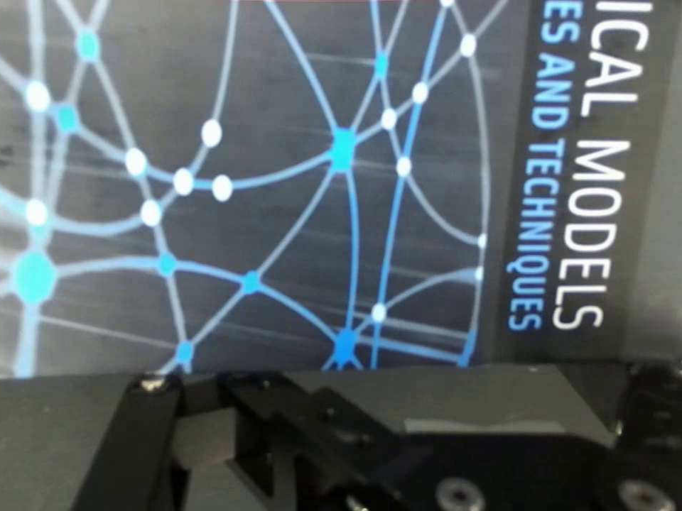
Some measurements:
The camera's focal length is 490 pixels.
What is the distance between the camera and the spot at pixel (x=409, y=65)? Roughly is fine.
9cm
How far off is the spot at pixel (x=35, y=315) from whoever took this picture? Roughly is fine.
10cm
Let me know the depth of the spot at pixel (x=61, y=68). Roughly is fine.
9cm
